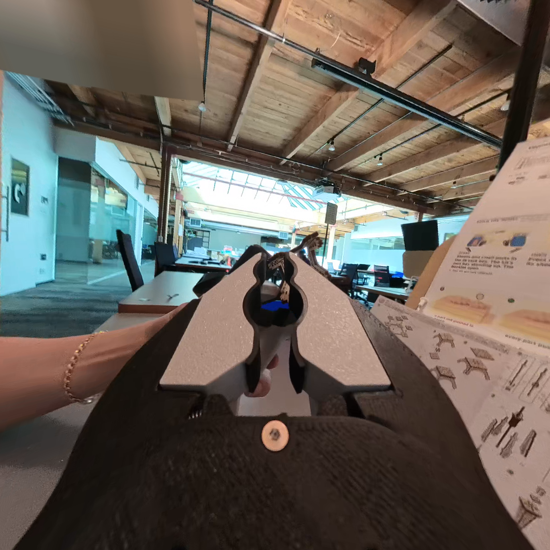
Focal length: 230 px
From the camera, how far is the point at 119,133?
Roughly 4.49 m
What is the distance between the camera and the point at 19,301?
Roughly 3.05 m
Length of the straight line joining the point at 316,368 and the point at 60,120?
Roughly 6.27 m
Assess if the point at 60,120 is at a larger distance from the camera than the point at 78,424. Write 1 for yes and 0 for no.
1
Farther one, the point at 316,368 or the point at 150,140?
The point at 150,140
